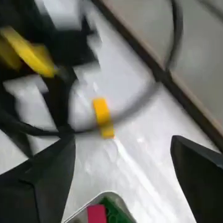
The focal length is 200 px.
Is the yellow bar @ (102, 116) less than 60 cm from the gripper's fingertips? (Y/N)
Y
